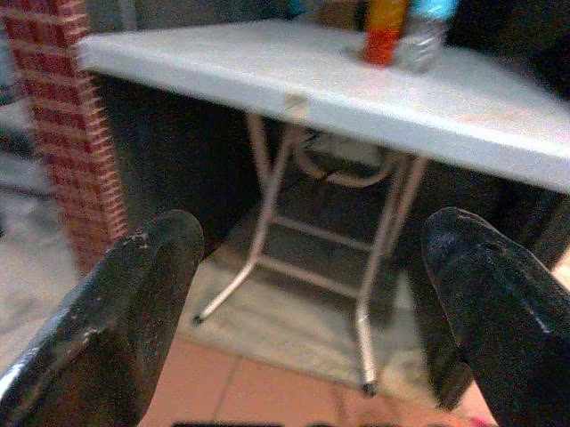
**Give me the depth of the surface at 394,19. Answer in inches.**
Maybe 23.4 in.

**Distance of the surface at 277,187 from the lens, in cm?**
It's about 99.8 cm away.

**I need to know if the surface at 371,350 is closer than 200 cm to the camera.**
yes

